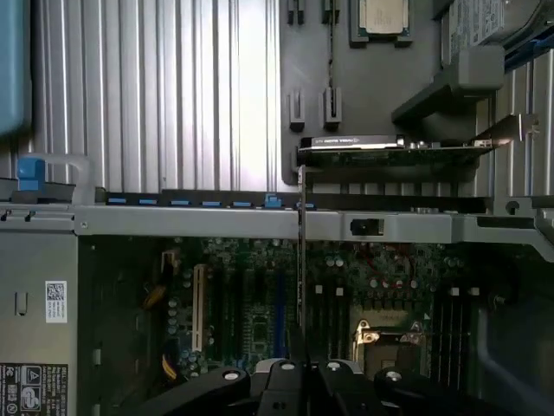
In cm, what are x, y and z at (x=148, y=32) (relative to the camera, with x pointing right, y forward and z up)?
(-13.8, 36.4, 19.4)

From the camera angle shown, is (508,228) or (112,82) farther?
(112,82)

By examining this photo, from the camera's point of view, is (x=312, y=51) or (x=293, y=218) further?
(x=312, y=51)

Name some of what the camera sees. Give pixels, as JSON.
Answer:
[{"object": "ram", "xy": [301, 260]}]

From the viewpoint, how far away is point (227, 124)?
36.7 centimetres

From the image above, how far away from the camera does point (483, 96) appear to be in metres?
0.24

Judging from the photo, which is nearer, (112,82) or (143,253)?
(143,253)

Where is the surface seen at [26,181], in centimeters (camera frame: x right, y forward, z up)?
(-15.4, 20.8, 1.9)

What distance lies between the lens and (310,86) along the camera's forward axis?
0.35 meters

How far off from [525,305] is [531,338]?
27 millimetres

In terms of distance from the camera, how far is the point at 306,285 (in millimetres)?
354

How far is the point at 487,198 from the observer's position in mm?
316

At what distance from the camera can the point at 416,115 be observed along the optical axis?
1.088ft

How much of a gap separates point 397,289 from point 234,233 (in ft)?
0.74

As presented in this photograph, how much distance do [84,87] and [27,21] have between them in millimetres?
74

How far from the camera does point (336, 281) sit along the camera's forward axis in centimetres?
35.1

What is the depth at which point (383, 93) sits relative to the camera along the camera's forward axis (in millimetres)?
355

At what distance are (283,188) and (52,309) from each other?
233 millimetres
